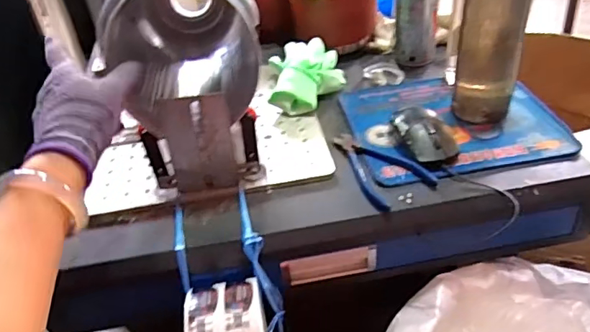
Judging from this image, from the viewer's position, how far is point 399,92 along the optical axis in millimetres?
743

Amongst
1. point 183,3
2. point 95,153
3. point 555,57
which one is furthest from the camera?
point 555,57

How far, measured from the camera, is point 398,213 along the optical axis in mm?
557

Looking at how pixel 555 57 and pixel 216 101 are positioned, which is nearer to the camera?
pixel 216 101

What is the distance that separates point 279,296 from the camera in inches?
21.96

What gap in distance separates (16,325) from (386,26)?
745 millimetres

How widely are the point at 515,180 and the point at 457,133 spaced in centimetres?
9.6

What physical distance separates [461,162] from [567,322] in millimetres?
227

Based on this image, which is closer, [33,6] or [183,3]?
[183,3]

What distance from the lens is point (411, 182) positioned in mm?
594

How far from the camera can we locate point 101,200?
1.972ft

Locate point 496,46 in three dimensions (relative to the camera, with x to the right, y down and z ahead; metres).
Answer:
(0.247, -0.147, 0.623)

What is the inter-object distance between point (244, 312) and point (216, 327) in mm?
30

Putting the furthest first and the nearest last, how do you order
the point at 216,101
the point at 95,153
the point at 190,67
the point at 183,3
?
1. the point at 183,3
2. the point at 190,67
3. the point at 216,101
4. the point at 95,153

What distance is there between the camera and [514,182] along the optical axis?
584 mm

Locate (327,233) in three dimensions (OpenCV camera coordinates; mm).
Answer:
(35, 75, 564)

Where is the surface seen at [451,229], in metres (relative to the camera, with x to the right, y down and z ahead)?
(0.181, 0.073, 0.587)

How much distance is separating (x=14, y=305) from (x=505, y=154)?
539 millimetres

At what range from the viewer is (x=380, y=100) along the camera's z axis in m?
0.735

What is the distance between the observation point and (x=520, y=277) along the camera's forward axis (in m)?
0.613

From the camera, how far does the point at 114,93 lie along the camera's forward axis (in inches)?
17.45

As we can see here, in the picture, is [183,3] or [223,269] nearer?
[223,269]

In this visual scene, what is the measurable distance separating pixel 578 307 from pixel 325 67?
461 mm
